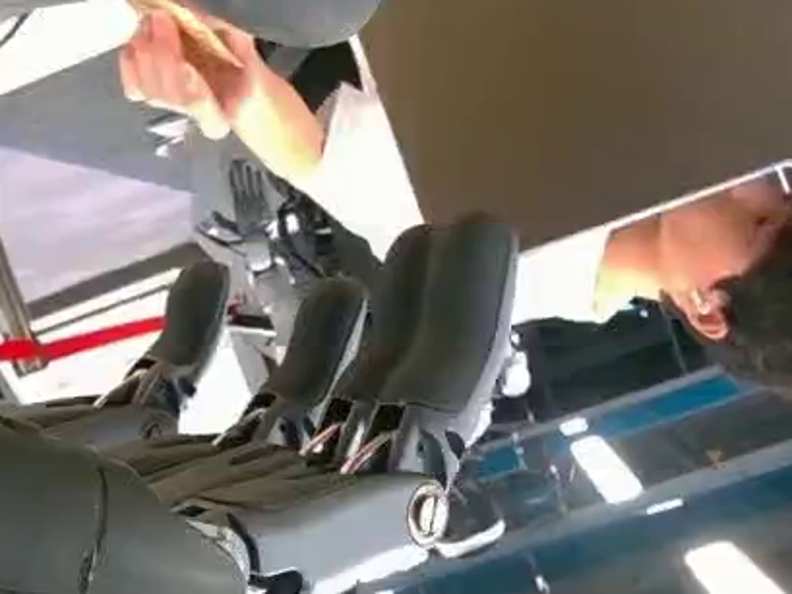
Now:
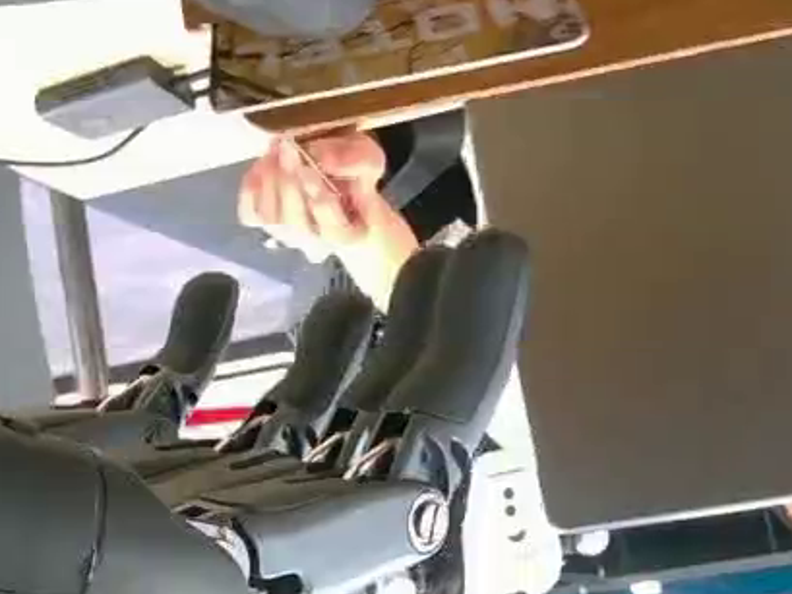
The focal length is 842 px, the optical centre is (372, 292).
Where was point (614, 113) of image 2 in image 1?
out of view
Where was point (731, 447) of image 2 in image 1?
[579, 187]
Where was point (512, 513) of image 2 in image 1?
hidden
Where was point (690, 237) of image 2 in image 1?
[531, 24]
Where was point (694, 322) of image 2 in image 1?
[541, 93]
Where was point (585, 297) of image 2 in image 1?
[451, 87]
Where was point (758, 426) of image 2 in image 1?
[599, 167]
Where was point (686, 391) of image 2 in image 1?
[540, 149]
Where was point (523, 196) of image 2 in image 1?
[388, 12]
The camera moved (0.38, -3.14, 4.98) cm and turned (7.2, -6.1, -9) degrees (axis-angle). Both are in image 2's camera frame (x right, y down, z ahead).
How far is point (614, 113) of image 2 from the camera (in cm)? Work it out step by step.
In image 1: out of view, so can't triangulate
Depth ≈ 29.7 cm
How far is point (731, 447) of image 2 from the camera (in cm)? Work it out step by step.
In image 1: (579, 187)
Lens distortion: small
With the camera's turn undone = (579, 187) rotated by (-7.2, 6.1, 9) degrees = (681, 333)
Shift in y = 333 - 447 = -114 px
Pixels from centre = 333 - 292 = 41 px
Depth = (focal length × move down - pixels from centre × move ahead) / shift = (842 × (-3.14) - 41 × 4.98) / (-114) = (-2643.88 - 204.18) / (-114) = -2848.06 / (-114) = 25.0 cm
